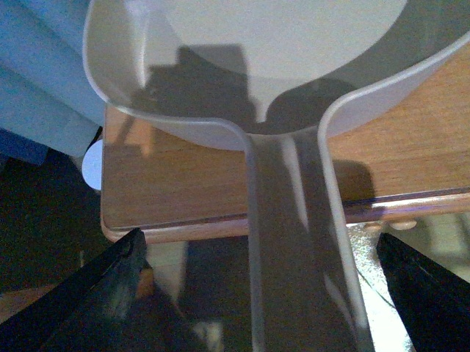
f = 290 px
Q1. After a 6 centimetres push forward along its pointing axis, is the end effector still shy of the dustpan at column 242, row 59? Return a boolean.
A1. true

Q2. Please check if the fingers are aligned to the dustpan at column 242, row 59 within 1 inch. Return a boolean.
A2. false

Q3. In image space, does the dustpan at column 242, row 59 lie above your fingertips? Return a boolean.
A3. true

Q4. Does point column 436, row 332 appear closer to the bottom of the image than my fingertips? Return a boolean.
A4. true

